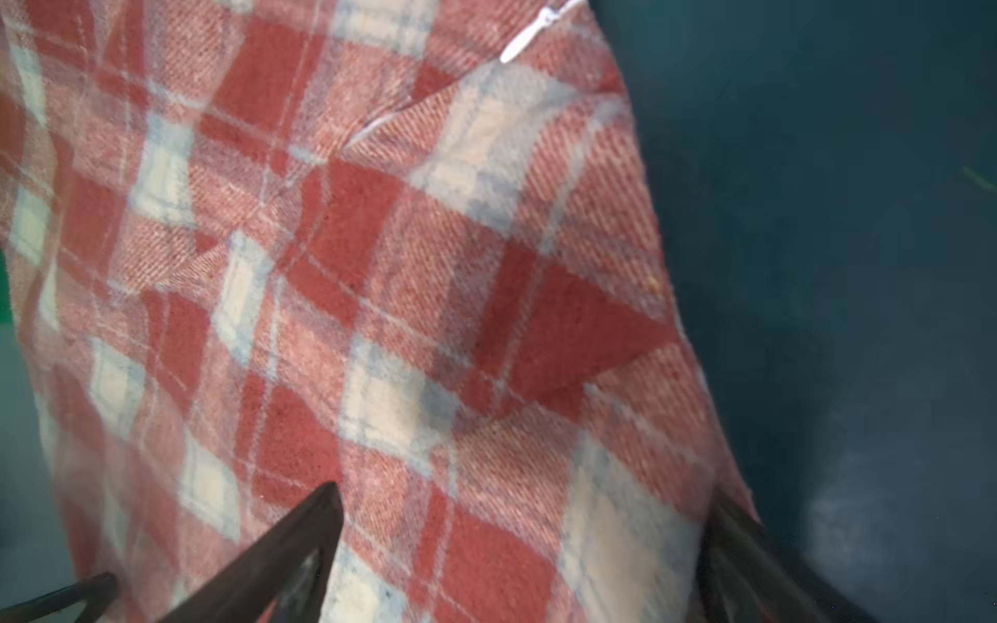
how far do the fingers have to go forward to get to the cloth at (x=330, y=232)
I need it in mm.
For the fingertips to be even with the cloth at (x=330, y=232), the arm must advance 58 millimeters.
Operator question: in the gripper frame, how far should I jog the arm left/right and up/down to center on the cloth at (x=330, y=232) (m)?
The alignment correction needed for the cloth at (x=330, y=232) in the gripper's frame is 0.062 meters to the left and 0.055 meters up.
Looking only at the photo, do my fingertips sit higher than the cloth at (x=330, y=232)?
No.
